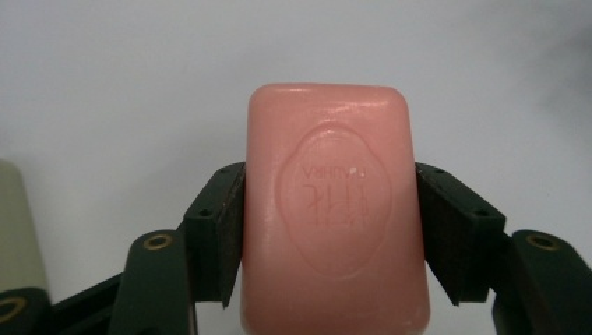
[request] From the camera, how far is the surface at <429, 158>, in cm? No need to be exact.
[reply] 19 centimeters.
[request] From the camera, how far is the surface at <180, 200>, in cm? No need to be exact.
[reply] 17 centimeters.
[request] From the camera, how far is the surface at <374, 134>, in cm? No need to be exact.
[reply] 9 centimeters.
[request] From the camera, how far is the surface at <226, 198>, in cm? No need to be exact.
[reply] 8 centimeters.
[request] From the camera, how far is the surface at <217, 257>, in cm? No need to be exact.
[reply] 7 centimeters.
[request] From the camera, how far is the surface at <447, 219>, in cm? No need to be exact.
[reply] 8 centimeters.
